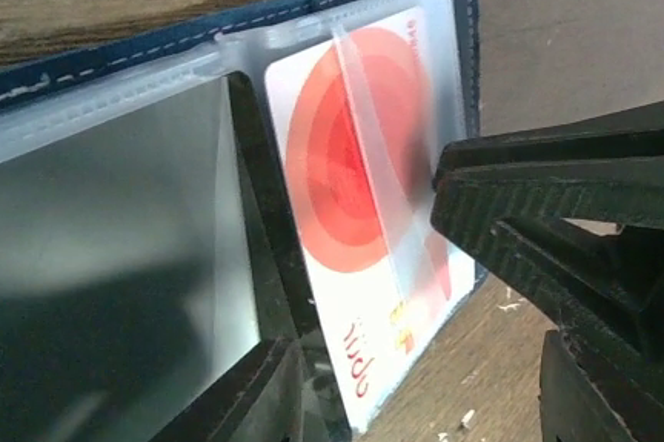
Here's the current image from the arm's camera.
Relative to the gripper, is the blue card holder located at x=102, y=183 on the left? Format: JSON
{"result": true}
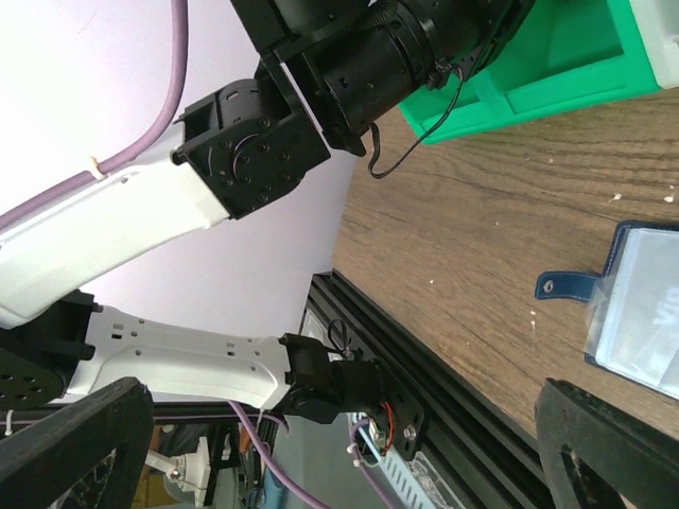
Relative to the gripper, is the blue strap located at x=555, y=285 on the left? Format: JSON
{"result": false}
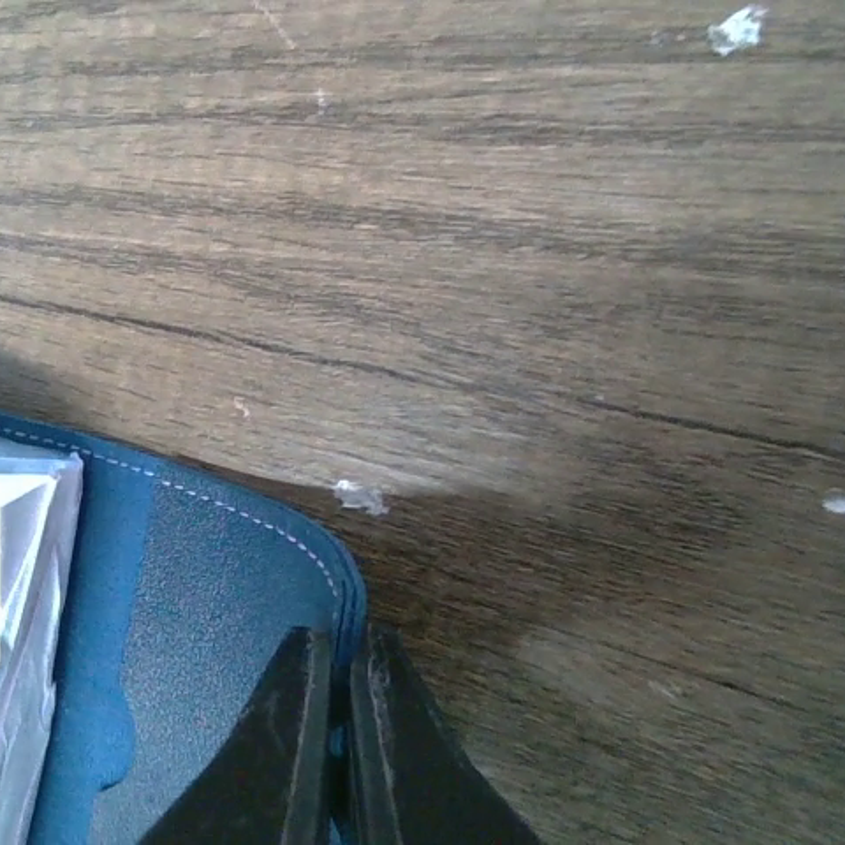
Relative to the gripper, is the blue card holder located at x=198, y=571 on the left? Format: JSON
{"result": true}
